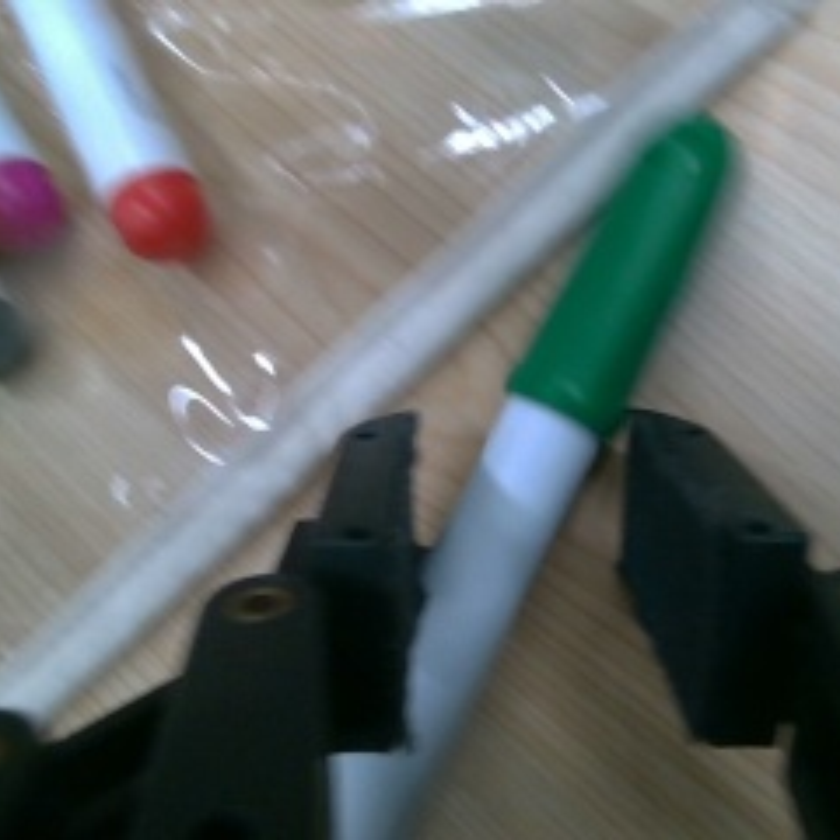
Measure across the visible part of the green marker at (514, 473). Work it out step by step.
Real size ≈ 1.3 cm
Edges: (483, 458), (567, 500)
Size in the image = √((567 − 483)² + (500 − 458)²) = 94 px
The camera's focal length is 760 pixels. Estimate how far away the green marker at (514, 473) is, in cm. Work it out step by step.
Distance from the camera = focal length × real size ÷ size in the image = 760 × 1.3 ÷ 94 = 10.5 cm
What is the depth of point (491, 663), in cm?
10.3
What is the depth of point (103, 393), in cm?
12.6
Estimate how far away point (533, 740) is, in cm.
11.0
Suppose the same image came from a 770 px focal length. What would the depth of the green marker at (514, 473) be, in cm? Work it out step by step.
Distance from the camera = focal length × real size ÷ size in the image = 770 × 1.3 ÷ 94 = 10.6 cm
